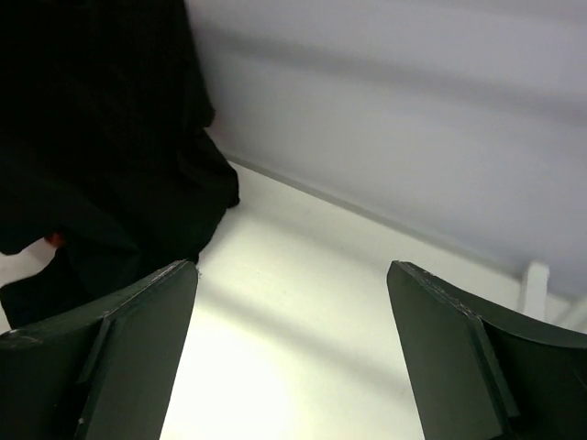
1. Relative to the camera, is the point at (495, 159) nearer than the point at (409, 208)?
[a] Yes [b] No
[a] Yes
2. Relative to the camera, is the point at (371, 189) nearer than the point at (228, 295)?
[a] Yes [b] No
[b] No
3. Relative to the camera, is the point at (40, 203) nearer than the point at (544, 177)?
[a] No [b] Yes
[b] Yes
4. What's the depth to the point at (291, 375)?
[a] 82 cm [b] 47 cm
[b] 47 cm
5. Kindly provide the distance between the point at (291, 375) and the point at (495, 159).
[a] 42 cm [b] 97 cm [c] 64 cm [d] 28 cm
[a] 42 cm
6. Say how far the point at (409, 208) is from the point at (544, 177).
[a] 14 cm [b] 21 cm
[b] 21 cm
